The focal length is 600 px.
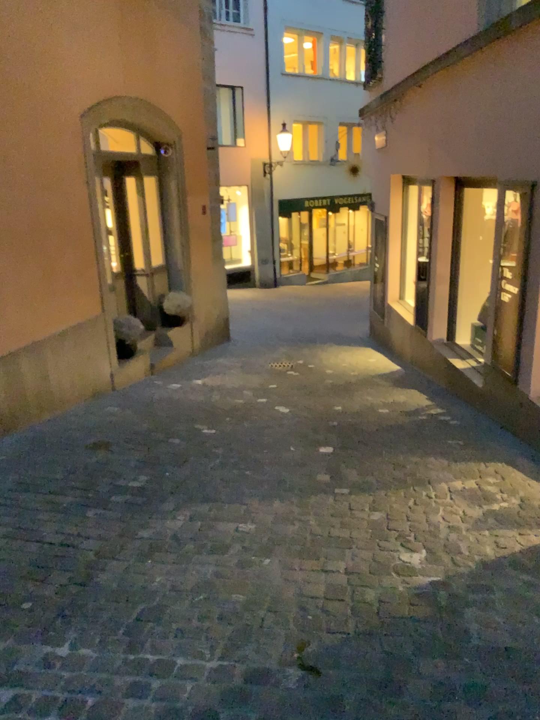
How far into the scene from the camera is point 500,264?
459cm

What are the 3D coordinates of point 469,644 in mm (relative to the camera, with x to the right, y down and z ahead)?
(691, 1005, 2062)

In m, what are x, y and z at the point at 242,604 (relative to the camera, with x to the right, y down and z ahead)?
(-0.11, 0.99, 2.35)

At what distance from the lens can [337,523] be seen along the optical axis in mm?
3061

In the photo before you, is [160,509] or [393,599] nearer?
[393,599]

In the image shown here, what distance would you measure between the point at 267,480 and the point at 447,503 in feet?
3.52

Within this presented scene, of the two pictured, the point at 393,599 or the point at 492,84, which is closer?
the point at 393,599

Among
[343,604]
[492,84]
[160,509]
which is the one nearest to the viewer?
[343,604]

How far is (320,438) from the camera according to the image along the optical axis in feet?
14.8

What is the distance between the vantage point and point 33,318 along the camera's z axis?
16.0 feet

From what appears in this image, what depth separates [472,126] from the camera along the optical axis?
190 inches

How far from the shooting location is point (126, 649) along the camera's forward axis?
2094 mm

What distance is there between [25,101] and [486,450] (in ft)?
14.2

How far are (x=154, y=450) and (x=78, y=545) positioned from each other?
4.69ft

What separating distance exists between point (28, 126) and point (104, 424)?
2.44 meters

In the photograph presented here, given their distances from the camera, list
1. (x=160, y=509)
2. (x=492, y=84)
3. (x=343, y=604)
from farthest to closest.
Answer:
(x=492, y=84) → (x=160, y=509) → (x=343, y=604)

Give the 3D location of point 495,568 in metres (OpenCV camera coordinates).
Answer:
(0.97, 0.92, 2.56)

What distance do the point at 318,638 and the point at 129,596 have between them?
0.81m

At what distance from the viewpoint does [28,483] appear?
12.0ft

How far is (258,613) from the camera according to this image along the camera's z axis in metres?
2.28

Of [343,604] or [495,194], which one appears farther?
[495,194]

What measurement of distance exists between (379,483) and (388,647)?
1.56 meters

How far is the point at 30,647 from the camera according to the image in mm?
2137
